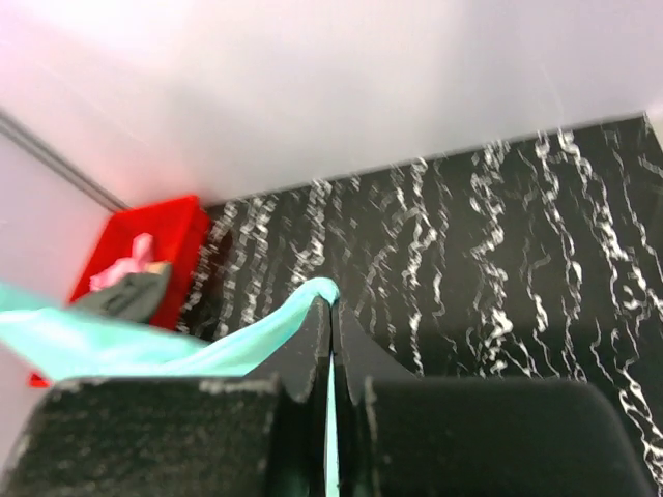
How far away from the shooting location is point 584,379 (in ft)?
1.637

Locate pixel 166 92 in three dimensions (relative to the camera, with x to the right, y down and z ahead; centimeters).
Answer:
(-30.4, -28.8, 72.3)

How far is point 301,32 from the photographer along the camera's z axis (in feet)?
1.990

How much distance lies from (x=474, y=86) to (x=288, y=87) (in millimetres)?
310

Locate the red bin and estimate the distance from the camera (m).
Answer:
(159, 238), 1.011 m

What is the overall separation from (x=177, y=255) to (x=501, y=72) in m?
0.692

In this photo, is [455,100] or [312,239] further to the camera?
[312,239]

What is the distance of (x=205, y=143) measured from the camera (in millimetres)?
826

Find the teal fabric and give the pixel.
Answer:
(186, 347)

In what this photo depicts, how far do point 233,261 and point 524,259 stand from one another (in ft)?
1.859

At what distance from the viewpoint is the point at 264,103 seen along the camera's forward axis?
28.50 inches

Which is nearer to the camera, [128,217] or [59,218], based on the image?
[59,218]

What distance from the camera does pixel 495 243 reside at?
2.113 feet

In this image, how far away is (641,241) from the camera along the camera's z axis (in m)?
0.557

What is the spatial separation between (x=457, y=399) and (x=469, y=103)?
0.737 meters

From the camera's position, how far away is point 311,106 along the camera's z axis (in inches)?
28.41

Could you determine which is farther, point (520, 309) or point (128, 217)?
point (128, 217)

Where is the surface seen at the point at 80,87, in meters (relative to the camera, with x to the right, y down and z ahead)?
(-0.465, -0.302, 0.730)

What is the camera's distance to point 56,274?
2.924 ft
